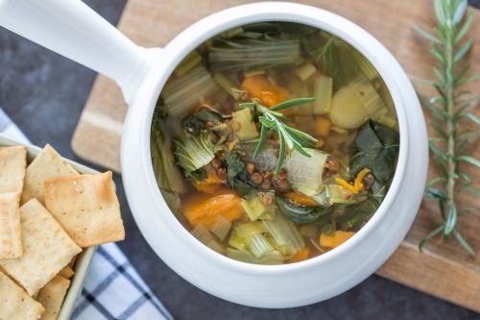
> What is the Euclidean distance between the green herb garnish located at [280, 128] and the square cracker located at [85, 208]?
0.124 meters
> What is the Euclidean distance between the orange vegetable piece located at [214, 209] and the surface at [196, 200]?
0.010 meters
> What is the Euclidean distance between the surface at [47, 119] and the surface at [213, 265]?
0.200 meters
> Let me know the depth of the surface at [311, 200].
0.428 meters
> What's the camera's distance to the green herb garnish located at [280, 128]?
0.410 meters
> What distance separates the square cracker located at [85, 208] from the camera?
0.482 meters
